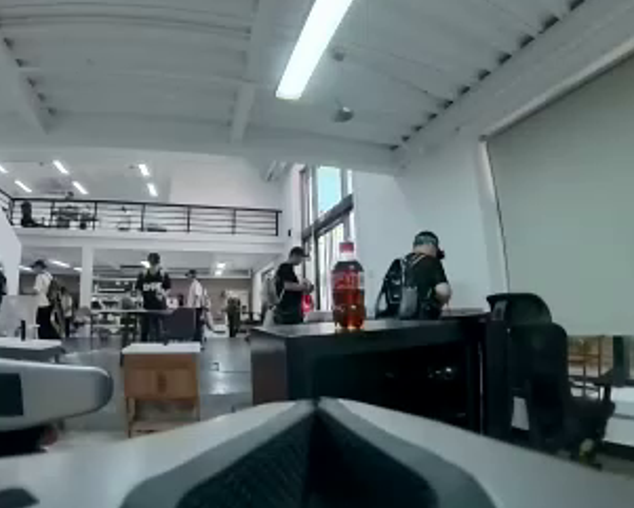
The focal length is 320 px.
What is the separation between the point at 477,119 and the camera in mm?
2541

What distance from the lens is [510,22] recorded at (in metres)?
1.727

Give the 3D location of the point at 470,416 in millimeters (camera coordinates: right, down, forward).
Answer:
(291, 310, 537)

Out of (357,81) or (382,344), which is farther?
(357,81)

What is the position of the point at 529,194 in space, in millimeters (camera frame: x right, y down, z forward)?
(1724, -465, 2271)

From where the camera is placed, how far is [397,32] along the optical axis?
6.273 feet

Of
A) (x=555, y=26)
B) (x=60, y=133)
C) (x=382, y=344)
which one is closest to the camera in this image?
(x=382, y=344)

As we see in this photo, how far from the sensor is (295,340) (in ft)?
1.502

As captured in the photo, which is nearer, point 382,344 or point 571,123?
point 382,344

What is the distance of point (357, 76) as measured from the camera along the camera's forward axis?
7.859ft

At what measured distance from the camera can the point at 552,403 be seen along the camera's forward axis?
3.706 feet

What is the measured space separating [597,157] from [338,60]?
201.2 cm

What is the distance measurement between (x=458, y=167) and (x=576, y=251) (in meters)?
1.307

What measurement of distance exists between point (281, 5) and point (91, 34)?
4.320ft

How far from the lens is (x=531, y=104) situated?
2.085 metres

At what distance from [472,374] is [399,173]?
132.62 inches

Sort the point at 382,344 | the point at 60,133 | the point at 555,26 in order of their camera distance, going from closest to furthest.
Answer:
the point at 382,344 → the point at 555,26 → the point at 60,133

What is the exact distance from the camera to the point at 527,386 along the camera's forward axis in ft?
3.981

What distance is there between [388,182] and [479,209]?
1478mm

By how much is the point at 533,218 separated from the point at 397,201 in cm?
168.0

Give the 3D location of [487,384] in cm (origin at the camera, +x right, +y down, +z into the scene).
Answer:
(32.1, 24.8, 53.8)

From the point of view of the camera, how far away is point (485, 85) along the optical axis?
2.352 metres

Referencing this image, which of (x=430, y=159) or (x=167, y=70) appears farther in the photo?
(x=430, y=159)
